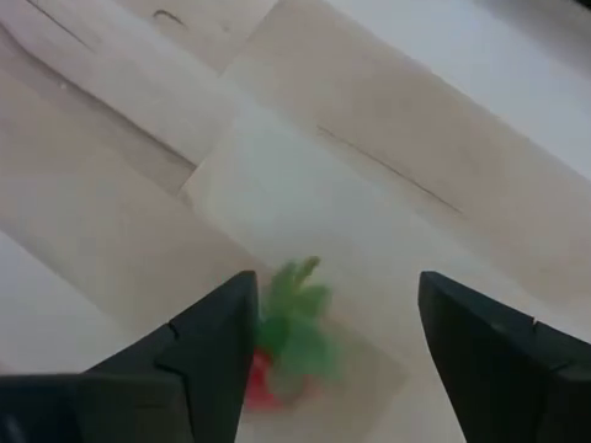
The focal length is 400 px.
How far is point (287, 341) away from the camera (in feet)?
0.430

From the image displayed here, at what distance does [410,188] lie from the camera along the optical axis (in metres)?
0.134

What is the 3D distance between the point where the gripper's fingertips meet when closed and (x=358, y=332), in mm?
30

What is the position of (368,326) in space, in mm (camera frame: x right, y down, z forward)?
(24, 35, 131)

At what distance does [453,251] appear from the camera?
133 millimetres

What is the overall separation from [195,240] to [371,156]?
6.5 cm

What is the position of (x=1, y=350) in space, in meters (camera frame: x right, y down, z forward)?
(-0.097, 0.042, 0.135)

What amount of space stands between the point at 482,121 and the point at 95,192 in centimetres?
13.4

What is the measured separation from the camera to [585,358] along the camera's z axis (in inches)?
2.47

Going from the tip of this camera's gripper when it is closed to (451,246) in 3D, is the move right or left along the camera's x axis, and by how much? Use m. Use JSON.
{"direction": "right", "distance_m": 0.037}

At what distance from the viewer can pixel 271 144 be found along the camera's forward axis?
13.7cm

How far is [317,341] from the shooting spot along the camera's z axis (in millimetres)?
131

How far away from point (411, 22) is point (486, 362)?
4.60 inches

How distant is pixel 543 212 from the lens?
0.133 meters

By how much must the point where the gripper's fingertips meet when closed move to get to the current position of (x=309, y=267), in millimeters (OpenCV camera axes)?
(-10, -3, 24)

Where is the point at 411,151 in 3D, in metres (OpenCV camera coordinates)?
(0.040, -0.024, 0.135)

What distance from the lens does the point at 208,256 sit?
134 mm

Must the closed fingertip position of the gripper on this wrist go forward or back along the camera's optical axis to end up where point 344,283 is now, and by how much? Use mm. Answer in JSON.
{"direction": "forward", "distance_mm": 24}

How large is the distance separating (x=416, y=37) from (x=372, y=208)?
63mm

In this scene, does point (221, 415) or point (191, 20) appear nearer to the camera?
point (221, 415)

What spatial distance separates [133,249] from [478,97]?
129 millimetres

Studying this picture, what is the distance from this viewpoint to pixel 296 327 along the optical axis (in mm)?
131

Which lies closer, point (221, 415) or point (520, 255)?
point (221, 415)

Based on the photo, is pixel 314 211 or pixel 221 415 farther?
pixel 314 211
